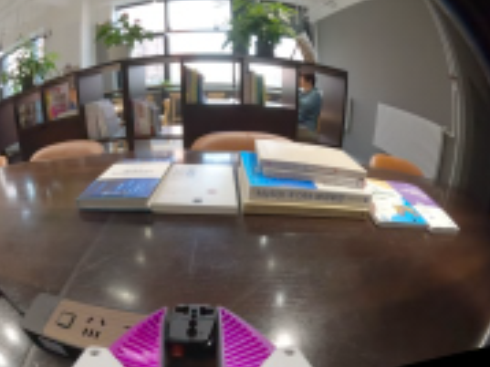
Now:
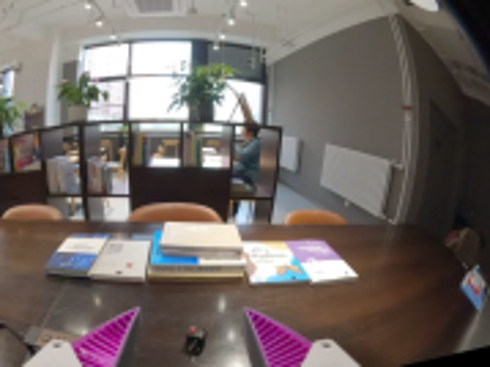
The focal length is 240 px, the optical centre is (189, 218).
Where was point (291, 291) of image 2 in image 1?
[416, 237]
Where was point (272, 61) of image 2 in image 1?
[315, 20]
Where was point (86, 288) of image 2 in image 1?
[142, 227]
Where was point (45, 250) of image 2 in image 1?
[81, 182]
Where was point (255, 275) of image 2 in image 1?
[379, 212]
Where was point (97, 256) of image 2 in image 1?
[159, 180]
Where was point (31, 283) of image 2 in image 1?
[55, 224]
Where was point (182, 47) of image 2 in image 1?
[220, 4]
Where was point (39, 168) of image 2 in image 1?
[77, 113]
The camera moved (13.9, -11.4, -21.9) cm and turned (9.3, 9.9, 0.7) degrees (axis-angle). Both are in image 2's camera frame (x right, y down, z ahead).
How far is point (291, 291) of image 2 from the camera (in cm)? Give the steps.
In image 1: (416, 237)
Lens distortion: too large to triangulate
Depth ≈ 61.3 cm
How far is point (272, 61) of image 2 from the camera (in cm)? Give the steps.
In image 1: (315, 20)
Lens distortion: too large to triangulate
Depth ≈ 499.7 cm
